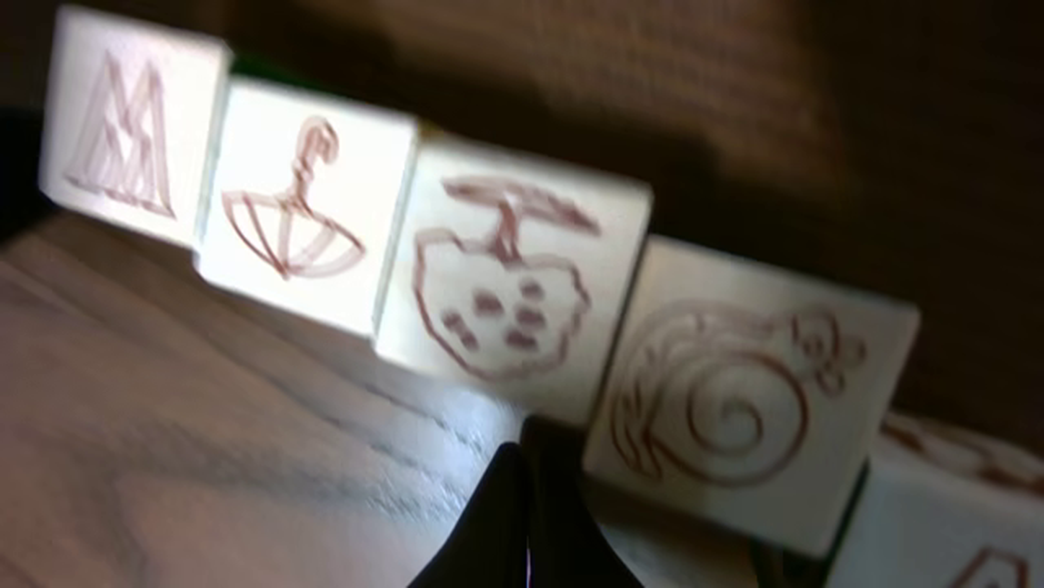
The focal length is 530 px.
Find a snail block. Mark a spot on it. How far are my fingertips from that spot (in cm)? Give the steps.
Where the fingertips would meet: pixel (515, 486), depth ≈ 9.5 cm
Snail block: pixel (759, 360), depth ≈ 5.9 cm
Forward = object depth − fingertip depth = 5.9 − 9.5 = -3.6 cm
Right of the fingertips ≈ 2.7 cm
Down from the fingertips ≈ -2.7 cm
Distance = √(forward² + right² + down²) = √((-3.6)² + 2.7² + (-2.7)²) = 5.2 cm
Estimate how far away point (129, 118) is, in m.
0.077
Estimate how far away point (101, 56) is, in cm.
7.7
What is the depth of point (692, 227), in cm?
8.8
